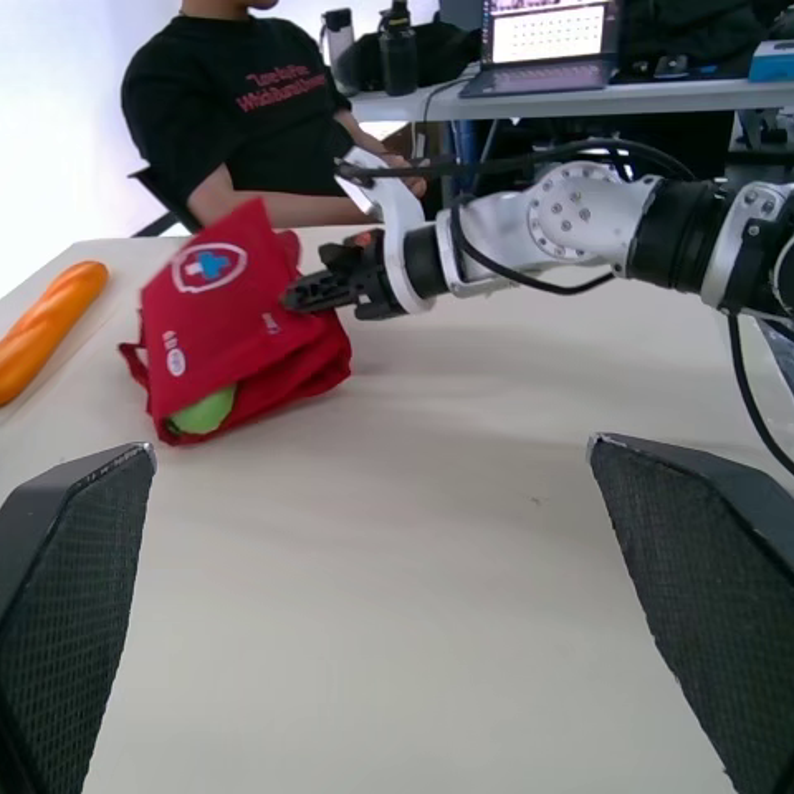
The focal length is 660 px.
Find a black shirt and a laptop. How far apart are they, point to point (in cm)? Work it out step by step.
Black shirt: pixel (239, 95), depth ~ 98.7 cm
Laptop: pixel (545, 45), depth ~ 135.0 cm
Difference in the image plane ~ 65.9 cm
Depth difference = 135.0 - 98.7 = 36.3 cm
Distance = sqrt(difference in the image plane**2 + depth difference**2) = sqrt(65.9**2 + 36.3**2) = 75.2 cm
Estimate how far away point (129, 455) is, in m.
0.10
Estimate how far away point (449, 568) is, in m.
0.35
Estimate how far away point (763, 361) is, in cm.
43.8
